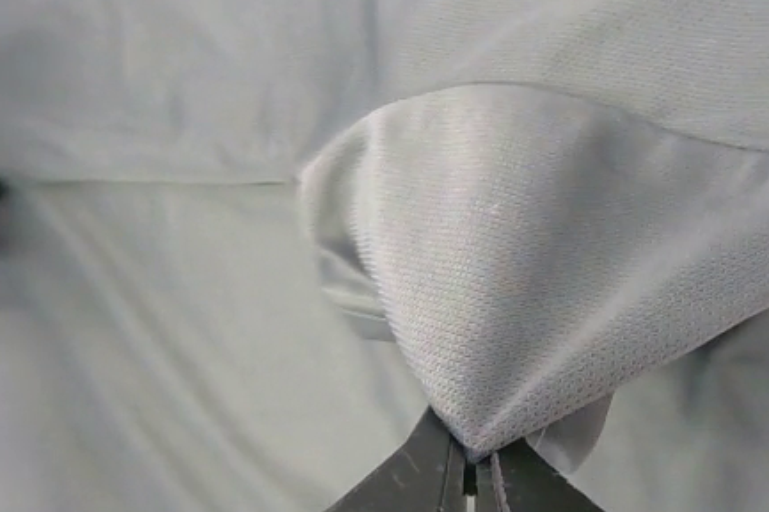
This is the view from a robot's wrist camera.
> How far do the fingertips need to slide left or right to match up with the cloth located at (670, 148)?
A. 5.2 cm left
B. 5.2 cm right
B.
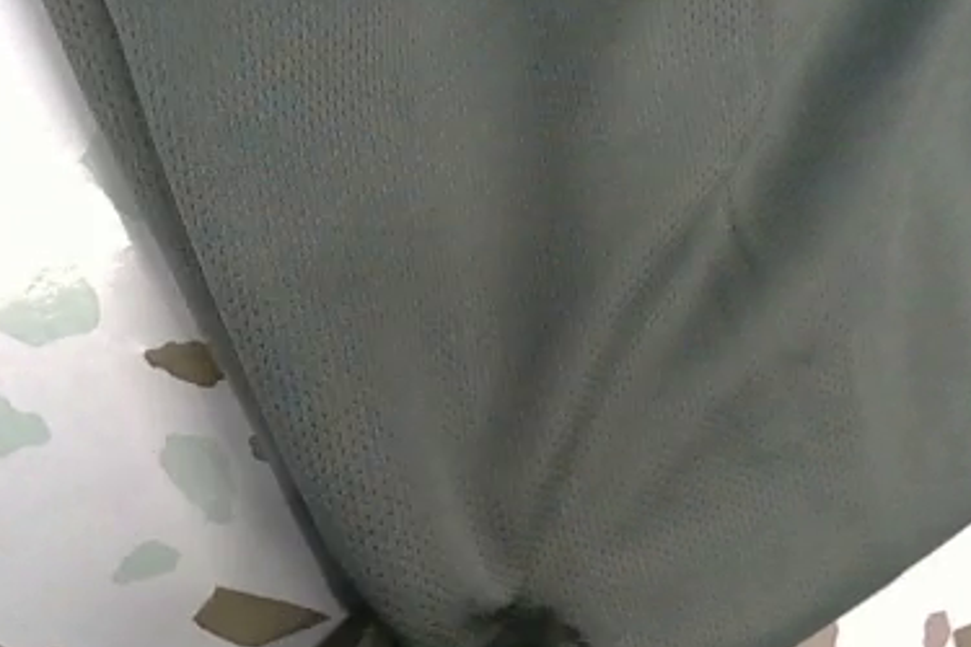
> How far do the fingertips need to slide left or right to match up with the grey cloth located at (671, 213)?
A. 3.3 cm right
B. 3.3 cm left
A.
